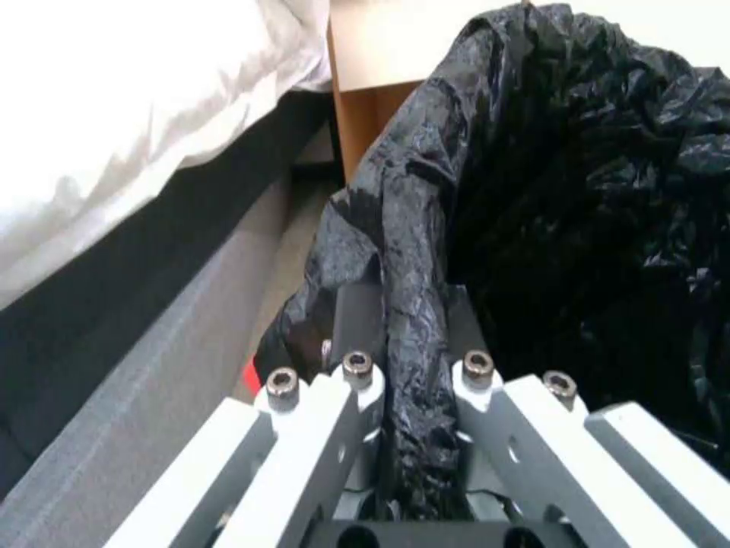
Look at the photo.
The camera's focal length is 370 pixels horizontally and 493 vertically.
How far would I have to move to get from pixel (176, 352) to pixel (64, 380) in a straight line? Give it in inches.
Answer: 5.0 in
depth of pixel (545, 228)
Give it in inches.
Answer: 7.1 in
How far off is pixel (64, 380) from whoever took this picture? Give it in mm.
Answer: 348 mm
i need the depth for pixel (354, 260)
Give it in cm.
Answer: 12.8 cm
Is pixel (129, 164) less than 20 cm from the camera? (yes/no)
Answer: No
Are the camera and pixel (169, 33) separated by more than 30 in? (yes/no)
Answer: No
